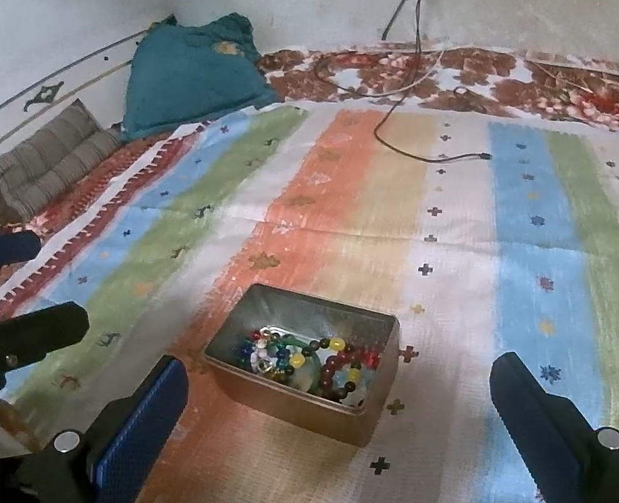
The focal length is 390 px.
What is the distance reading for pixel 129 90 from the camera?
97.0 centimetres

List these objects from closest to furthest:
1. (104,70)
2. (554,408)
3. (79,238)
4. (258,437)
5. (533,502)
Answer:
(554,408) → (533,502) → (258,437) → (79,238) → (104,70)

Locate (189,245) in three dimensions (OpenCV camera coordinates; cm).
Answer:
(-16.6, -0.8, 51.7)

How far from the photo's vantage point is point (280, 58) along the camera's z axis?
1078mm

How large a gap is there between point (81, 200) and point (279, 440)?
25.69 inches

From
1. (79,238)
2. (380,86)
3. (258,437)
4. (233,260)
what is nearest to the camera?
(258,437)

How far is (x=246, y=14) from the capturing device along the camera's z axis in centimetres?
109.5

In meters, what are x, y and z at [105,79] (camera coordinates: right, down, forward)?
(-0.641, -0.527, 0.985)

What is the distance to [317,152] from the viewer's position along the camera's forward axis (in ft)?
2.179

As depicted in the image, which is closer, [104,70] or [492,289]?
[492,289]

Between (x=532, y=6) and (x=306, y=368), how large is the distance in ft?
3.436

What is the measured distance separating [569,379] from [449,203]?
29.1 cm

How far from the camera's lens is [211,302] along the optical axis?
422mm

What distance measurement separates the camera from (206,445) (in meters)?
0.292

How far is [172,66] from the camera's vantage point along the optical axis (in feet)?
3.140

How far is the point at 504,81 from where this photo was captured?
31.21 inches

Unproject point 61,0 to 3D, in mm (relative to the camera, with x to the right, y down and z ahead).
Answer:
(-771, -746, 791)

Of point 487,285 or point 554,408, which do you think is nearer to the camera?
point 554,408

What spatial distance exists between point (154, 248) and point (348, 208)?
0.934 feet

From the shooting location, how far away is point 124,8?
3.253 feet

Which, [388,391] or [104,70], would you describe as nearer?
[388,391]

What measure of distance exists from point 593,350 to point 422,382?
0.180 meters

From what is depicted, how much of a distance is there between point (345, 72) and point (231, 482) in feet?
3.149
